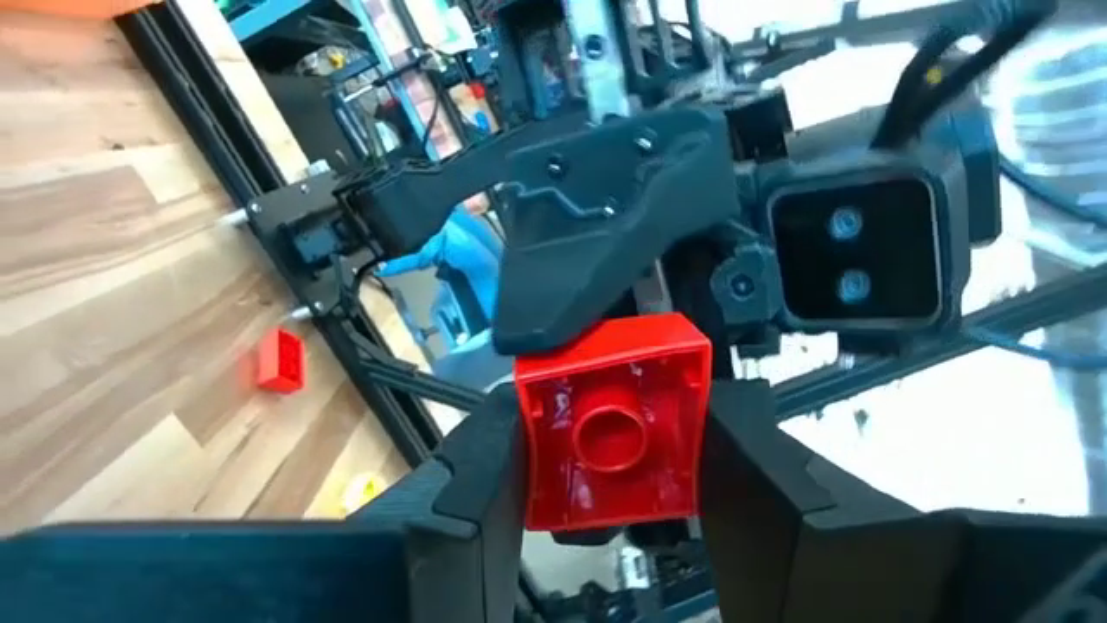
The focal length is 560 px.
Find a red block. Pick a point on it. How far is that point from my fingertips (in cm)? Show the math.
Where the fingertips would meet: pixel (608, 415), depth ≈ 11.0 cm
Red block: pixel (282, 346), depth ≈ 47.8 cm
Ahead = object depth - fingertip depth = 47.8 - 11.0 = 36.8 cm
Right of the fingertips ≈ -24.5 cm
Down from the fingertips ≈ 0.7 cm
Total distance = √(ahead² + right² + down²) = √(36.8² + (-24.5)² + 0.7²) = 44.2 cm
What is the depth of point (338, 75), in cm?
238.4
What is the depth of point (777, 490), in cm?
6.6
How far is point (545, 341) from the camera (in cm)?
10.3
